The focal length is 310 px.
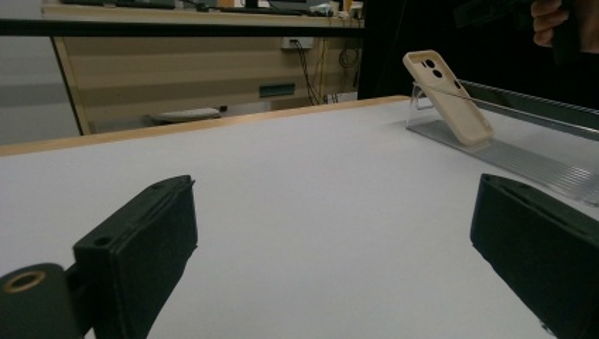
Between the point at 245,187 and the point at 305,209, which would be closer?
the point at 305,209

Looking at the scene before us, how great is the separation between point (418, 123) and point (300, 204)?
0.980ft

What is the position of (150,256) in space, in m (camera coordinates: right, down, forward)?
(-0.033, 0.019, 0.067)

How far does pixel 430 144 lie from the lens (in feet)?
1.435

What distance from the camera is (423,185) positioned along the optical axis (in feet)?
1.086

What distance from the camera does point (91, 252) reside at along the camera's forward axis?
56 millimetres

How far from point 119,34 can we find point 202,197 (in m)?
0.907

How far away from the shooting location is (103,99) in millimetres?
1270

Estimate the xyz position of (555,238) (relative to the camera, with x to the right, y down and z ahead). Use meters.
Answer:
(0.058, 0.016, 0.069)

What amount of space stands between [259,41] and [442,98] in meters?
1.223

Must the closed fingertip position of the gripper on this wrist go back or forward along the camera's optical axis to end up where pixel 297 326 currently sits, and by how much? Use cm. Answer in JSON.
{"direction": "forward", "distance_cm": 6.3}

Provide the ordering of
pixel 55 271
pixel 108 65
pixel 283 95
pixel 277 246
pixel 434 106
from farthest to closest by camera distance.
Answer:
pixel 283 95 → pixel 108 65 → pixel 434 106 → pixel 277 246 → pixel 55 271

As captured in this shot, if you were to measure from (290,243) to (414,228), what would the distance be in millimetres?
109

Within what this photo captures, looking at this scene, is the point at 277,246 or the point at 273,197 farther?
the point at 273,197

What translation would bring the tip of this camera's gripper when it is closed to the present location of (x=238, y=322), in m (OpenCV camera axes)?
(-0.045, 0.081, 0.063)

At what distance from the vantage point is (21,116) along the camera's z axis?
3.713ft

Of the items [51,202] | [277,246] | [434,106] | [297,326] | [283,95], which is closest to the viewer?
[297,326]

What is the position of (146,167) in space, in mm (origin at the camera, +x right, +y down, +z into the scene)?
(-170, -3, 337)

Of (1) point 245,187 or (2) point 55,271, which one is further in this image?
(1) point 245,187

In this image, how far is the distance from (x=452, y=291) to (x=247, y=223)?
160mm

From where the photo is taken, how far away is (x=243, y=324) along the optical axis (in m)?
0.176

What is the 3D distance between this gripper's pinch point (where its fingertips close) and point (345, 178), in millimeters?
226

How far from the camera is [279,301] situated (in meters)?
0.191

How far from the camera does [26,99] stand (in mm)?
1118

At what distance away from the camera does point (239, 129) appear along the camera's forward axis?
1.487 feet

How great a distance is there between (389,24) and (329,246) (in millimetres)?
1397

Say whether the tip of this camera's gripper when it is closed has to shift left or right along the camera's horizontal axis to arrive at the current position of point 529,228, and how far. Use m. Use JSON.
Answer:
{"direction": "right", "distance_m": 0.048}
